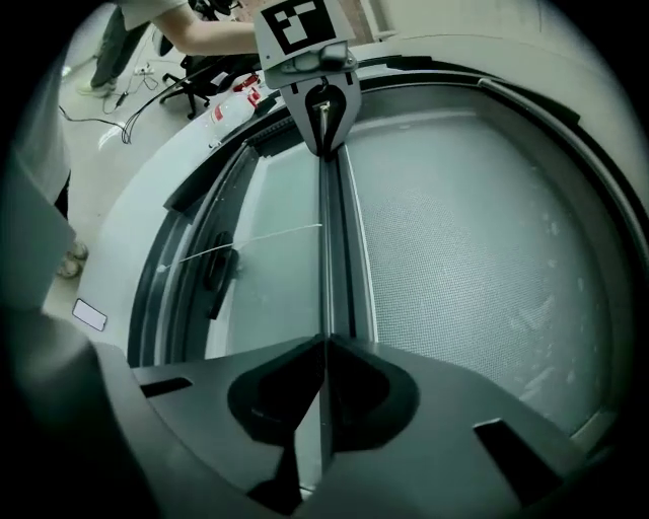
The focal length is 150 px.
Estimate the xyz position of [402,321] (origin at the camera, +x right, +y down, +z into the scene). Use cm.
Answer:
(8.1, 6.7, 15.0)

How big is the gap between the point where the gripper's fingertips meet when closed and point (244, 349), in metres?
0.175

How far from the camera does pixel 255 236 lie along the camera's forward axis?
288 millimetres

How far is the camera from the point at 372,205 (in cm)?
21.7

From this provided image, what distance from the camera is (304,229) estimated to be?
0.253 metres

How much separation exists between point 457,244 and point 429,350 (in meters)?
0.127

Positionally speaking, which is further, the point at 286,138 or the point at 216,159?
the point at 216,159

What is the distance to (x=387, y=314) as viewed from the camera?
6.13 inches

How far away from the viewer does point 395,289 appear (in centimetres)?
16.1

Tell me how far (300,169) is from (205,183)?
50.7 centimetres

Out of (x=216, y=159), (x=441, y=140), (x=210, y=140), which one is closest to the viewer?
(x=441, y=140)

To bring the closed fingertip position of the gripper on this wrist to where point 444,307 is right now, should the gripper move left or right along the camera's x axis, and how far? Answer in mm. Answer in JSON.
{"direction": "right", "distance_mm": 131}

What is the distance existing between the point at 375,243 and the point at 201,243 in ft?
0.981

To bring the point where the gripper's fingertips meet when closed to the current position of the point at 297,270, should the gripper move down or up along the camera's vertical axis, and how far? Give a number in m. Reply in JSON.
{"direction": "up", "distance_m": 0.038}

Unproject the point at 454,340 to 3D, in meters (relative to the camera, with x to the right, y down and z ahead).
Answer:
(0.133, 0.084, 0.122)

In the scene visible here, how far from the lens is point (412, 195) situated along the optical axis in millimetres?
200

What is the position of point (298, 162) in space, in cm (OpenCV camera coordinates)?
(-7.3, -24.9, 34.9)

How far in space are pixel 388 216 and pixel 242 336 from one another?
0.285m

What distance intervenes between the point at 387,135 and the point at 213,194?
42.3 cm

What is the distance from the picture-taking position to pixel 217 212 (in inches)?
10.76

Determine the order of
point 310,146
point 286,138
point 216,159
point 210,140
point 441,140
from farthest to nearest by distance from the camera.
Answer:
point 210,140
point 216,159
point 286,138
point 441,140
point 310,146

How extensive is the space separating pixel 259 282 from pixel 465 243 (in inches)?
11.87

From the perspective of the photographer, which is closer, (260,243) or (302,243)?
(302,243)

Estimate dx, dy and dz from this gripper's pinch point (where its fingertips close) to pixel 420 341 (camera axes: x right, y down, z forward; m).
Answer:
(0.105, 0.033, 0.030)

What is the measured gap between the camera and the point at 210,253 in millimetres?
239

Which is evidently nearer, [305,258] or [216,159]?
[305,258]

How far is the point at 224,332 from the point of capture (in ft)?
0.728
